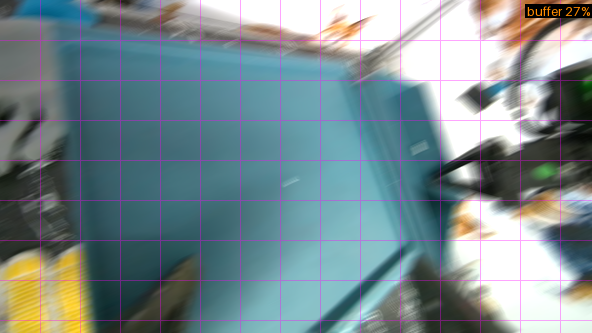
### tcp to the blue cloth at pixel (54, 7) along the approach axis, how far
9.5 in

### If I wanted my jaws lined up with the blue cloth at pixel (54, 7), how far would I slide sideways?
11.9 in to the left

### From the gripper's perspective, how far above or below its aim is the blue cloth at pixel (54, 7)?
4.2 in up

